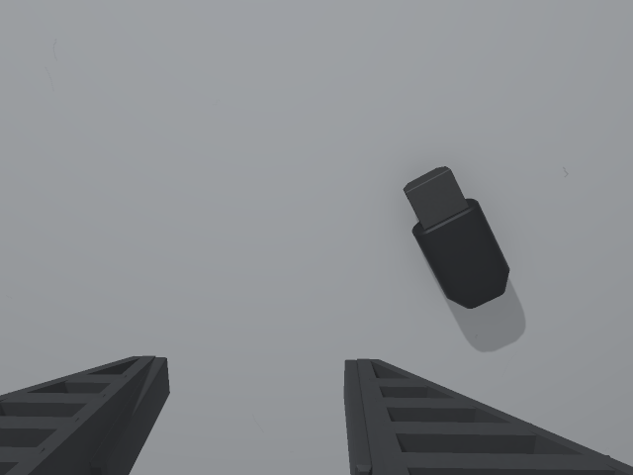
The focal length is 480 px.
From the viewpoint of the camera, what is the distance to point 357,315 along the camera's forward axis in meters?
0.153

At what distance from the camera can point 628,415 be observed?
162 mm

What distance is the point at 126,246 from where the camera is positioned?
5.81 inches

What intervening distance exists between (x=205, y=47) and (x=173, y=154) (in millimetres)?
31

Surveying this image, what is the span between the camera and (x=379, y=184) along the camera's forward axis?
0.140m

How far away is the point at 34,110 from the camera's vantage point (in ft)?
0.445

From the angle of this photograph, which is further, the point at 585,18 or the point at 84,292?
the point at 84,292

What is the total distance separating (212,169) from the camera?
140 millimetres

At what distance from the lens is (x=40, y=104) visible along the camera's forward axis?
13.5cm

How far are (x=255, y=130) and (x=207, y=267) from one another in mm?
45

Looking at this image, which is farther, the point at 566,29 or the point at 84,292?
the point at 84,292

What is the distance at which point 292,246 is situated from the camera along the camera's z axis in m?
0.147

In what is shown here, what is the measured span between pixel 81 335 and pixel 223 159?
7.6 cm

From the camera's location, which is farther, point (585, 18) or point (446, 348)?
point (446, 348)

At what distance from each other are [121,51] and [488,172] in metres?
0.108

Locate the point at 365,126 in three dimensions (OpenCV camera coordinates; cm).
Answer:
(1.4, -3.1, 13.6)

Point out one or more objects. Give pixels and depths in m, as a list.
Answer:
- plug (456, 239): 0.134 m

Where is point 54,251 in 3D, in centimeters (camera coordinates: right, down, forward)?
(-8.1, 0.4, 14.8)
